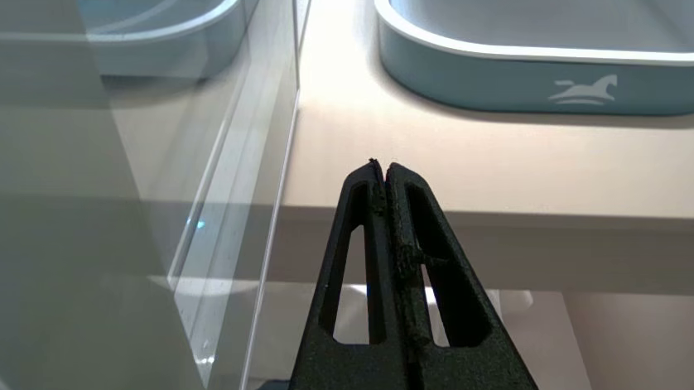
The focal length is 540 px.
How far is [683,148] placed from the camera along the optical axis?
445 mm

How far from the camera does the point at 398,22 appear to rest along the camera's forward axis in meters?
0.486

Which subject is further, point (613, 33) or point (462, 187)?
point (613, 33)

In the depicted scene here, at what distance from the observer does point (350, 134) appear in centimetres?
45.0

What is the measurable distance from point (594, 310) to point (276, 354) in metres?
0.480

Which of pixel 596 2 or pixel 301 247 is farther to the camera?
pixel 596 2

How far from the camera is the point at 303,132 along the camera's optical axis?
45.1 cm

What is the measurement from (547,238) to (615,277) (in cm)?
8.3

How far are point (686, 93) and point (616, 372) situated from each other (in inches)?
17.29

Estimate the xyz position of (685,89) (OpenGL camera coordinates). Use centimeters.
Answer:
(28.7, 8.9, -46.2)

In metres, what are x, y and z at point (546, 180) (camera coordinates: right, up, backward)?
(0.151, 0.011, -0.412)

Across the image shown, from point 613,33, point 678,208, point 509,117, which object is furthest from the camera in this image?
point 613,33

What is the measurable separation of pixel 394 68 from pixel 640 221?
24.5cm

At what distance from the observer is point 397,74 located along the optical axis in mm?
506

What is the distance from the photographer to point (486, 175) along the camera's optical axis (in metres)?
0.416

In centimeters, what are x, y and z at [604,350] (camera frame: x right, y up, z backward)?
(37.4, -22.7, -78.1)

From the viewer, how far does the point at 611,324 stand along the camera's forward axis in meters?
0.760

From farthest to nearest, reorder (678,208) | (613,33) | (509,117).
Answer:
(613,33), (509,117), (678,208)

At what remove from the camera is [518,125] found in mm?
465

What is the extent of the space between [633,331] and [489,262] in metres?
0.403

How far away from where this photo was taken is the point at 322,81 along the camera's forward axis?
50.8cm

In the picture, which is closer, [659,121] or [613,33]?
[659,121]

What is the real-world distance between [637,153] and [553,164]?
0.073 metres
